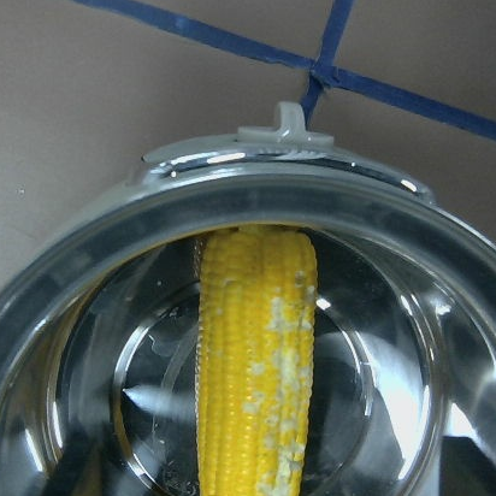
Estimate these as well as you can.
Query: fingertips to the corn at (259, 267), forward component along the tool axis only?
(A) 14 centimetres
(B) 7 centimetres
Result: (B) 7 centimetres
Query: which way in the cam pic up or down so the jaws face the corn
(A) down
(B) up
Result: (B) up
